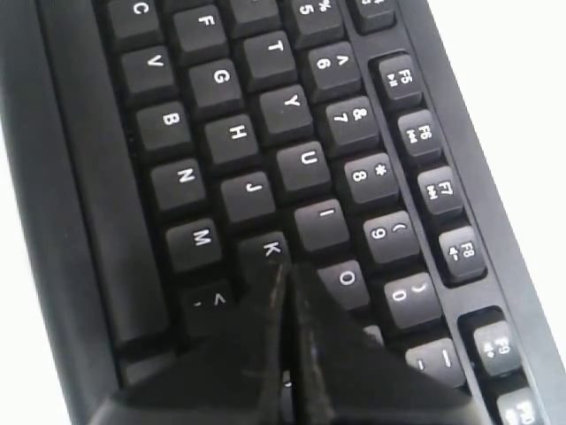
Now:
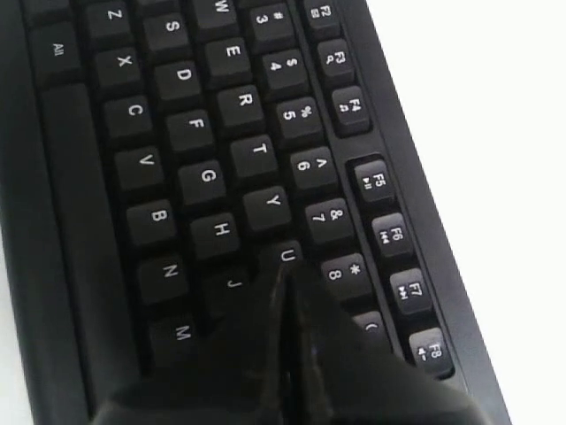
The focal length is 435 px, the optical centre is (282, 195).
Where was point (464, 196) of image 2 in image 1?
[494, 100]
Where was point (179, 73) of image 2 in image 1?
out of view
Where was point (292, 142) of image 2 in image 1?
[310, 39]
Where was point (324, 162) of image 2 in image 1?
[345, 58]
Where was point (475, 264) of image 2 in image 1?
[506, 171]
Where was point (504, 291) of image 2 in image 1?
[537, 199]
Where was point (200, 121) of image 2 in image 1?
[210, 17]
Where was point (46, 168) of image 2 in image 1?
[48, 72]
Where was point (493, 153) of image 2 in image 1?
[525, 55]
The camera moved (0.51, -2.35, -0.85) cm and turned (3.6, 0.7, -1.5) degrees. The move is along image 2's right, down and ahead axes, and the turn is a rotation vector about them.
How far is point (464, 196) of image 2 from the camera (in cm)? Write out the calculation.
Same point in image 1: (494, 100)
Lens distortion: small
Without the rotation = (494, 100) rotated by (-3.6, -0.7, 1.5) degrees = (487, 134)
Disparity in y = 134 − 196 = -62 px
Pixels from centre = 134 − 195 = -61 px
Depth = (focal length × move down − pixels from centre × move ahead) / disparity = (435 × (-2.35) − (-61) × (-0.85)) / (-62) = (-1022.25 − 51.85) / (-62) = -1074.1 / (-62) = 17.3 cm
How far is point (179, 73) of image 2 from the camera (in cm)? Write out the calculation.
Same point in image 1: out of view, so can't triangulate
Depth ≈ 15.8 cm
